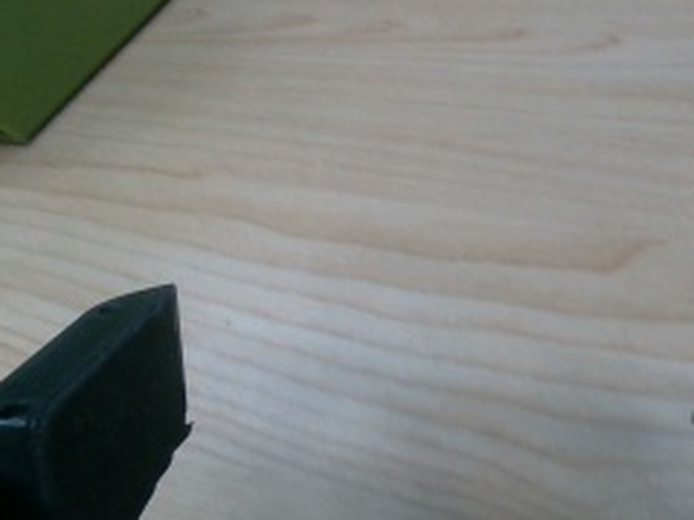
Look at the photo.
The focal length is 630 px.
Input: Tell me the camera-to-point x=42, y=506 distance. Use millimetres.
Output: I'd estimate 63 mm.
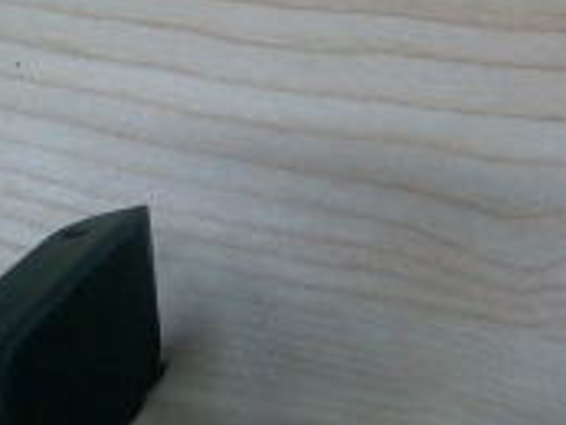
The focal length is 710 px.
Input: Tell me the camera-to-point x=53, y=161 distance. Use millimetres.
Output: I'd estimate 122 mm.
